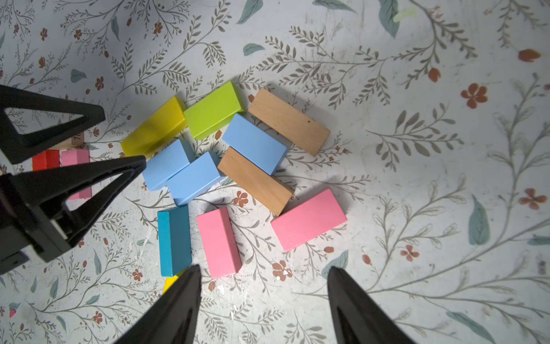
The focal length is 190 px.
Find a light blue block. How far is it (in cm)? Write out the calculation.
Pixel: (249, 140)
Edges: (228, 126), (280, 162)
Apparent size = √((280 - 228)² + (162 - 126)²) = 63 px
True size ≈ 6.2 cm
Distance from the camera = focal length × true size / apparent size = 190 × 6.2 / 63 = 18.7 cm
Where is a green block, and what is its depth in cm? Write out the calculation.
Pixel: (210, 113)
Edges: (189, 128), (238, 95)
Apparent size = √((238 - 189)² + (128 - 95)²) = 59 px
True size ≈ 6.1 cm
Distance from the camera = focal length × true size / apparent size = 190 × 6.1 / 59 = 19.6 cm
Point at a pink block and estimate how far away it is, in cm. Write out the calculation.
Pixel: (318, 215)
Edges: (277, 236), (338, 204)
Apparent size = √((338 - 277)² + (236 - 204)²) = 69 px
True size ≈ 6.0 cm
Distance from the camera = focal length × true size / apparent size = 190 × 6.0 / 69 = 16.5 cm
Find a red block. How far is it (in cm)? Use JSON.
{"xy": [44, 160], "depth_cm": 26.3}
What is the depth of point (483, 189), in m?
0.146
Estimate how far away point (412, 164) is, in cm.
15.9
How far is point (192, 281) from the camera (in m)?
0.086
